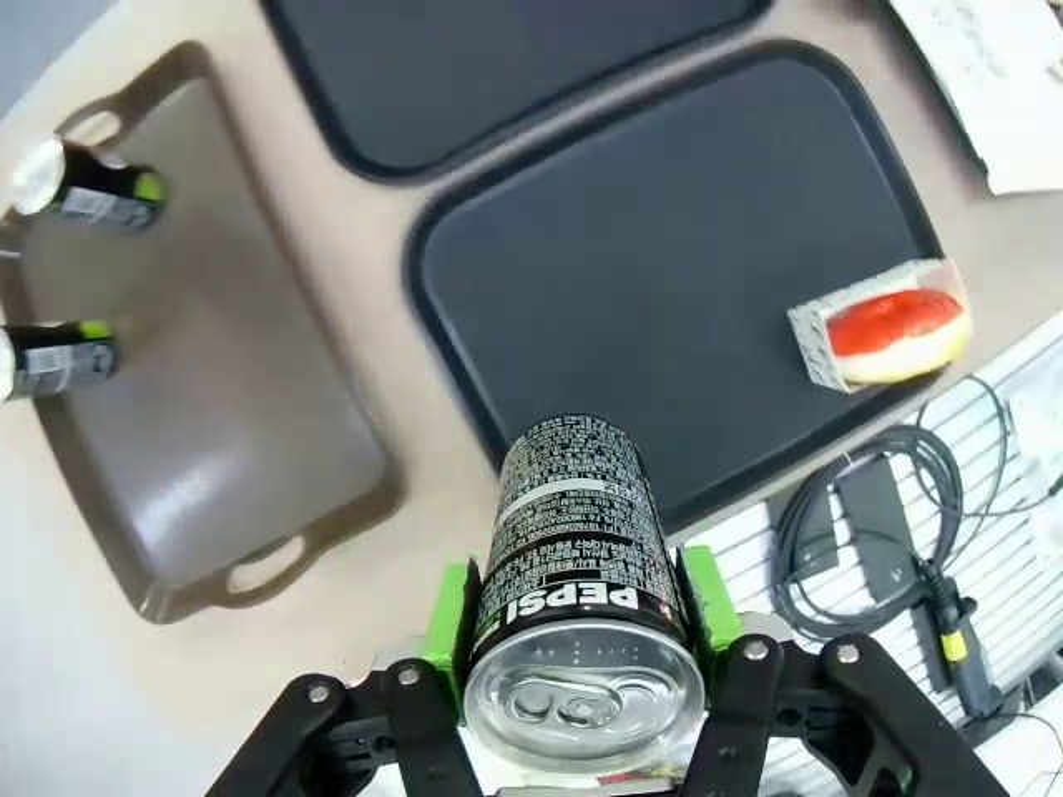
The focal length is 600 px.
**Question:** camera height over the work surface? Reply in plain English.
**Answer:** The camera is at 0.383 m.

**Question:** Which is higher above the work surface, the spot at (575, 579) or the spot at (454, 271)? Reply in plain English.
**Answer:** The spot at (575, 579) is higher.

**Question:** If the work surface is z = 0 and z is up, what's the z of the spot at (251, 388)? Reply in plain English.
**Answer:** It's 0.000 m up.

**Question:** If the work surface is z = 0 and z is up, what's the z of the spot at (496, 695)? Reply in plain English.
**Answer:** It's 0.280 m up.

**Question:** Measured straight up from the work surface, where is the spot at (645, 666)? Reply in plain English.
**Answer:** It's 0.280 m up.

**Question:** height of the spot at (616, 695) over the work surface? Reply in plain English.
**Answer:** Its height is 0.280 m.

